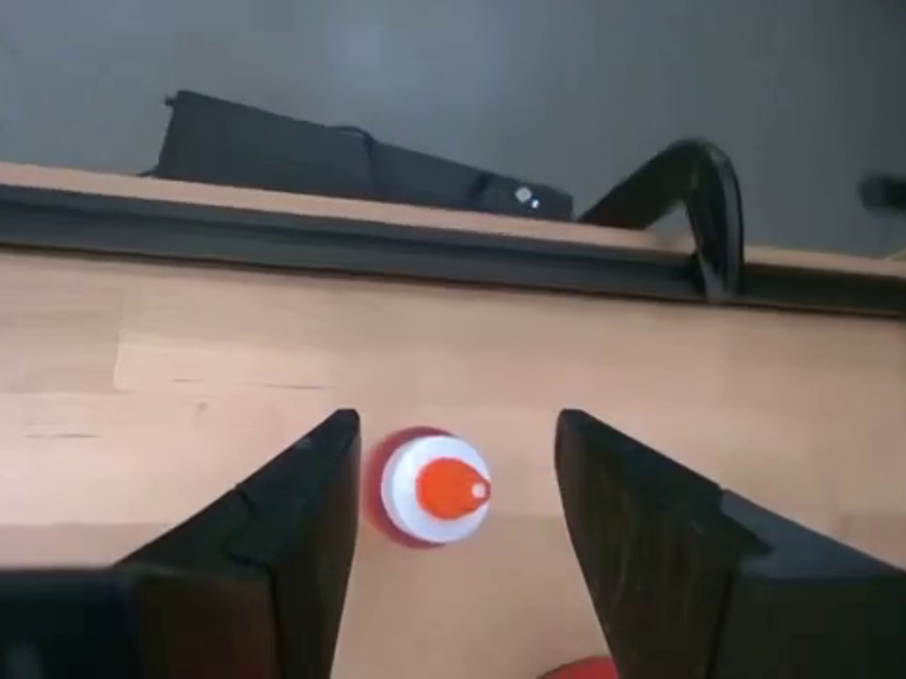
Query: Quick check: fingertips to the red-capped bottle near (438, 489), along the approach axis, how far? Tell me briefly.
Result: Around 3.5 centimeters to go.
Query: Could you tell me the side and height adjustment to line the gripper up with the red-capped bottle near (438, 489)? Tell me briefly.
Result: You'd go 0.4 centimeters to the left and 3.4 centimeters down.
